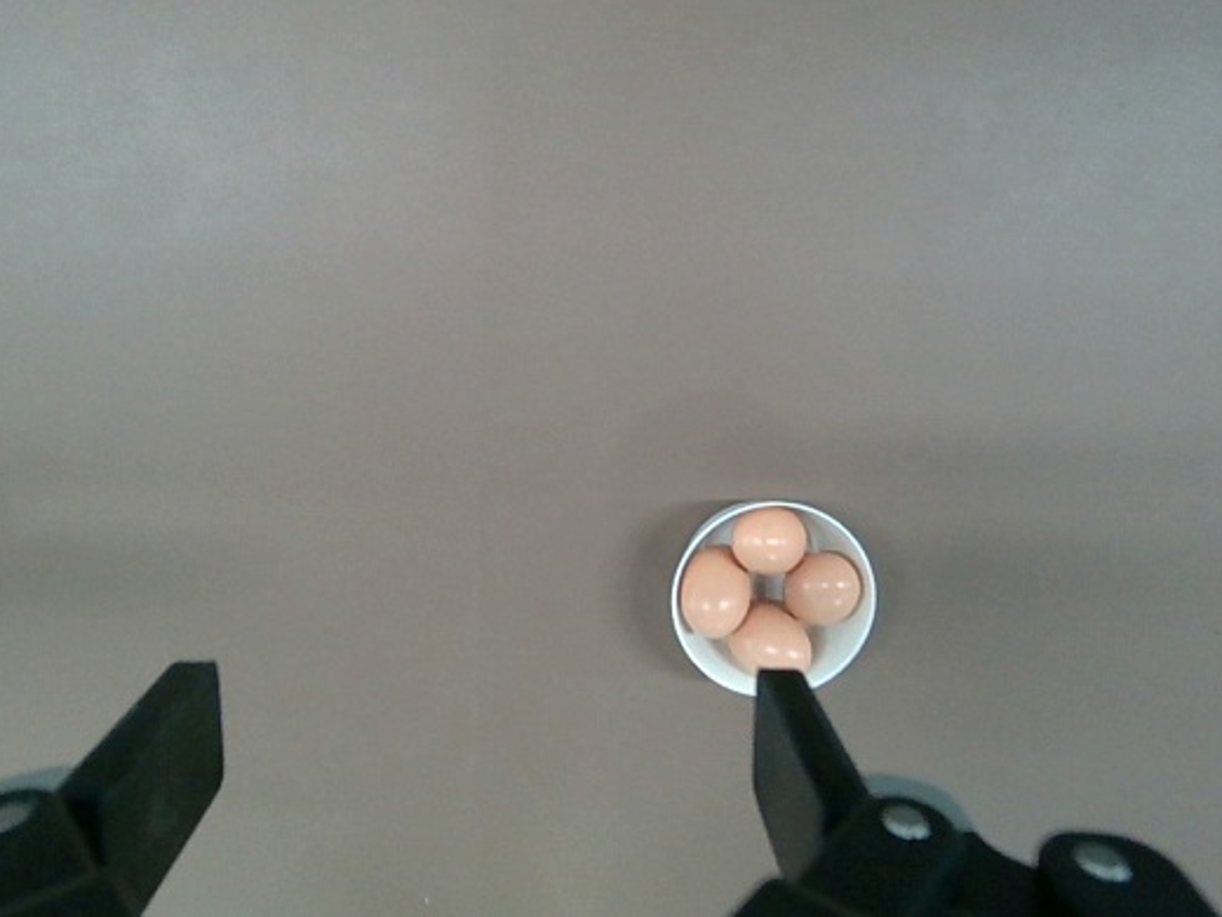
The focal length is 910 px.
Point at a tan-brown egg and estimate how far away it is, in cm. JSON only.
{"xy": [771, 640], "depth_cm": 52.2}
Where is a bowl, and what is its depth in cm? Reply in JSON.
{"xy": [835, 645], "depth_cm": 53.9}
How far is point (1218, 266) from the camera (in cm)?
54.6
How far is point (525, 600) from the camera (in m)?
0.578
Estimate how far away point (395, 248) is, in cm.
55.3
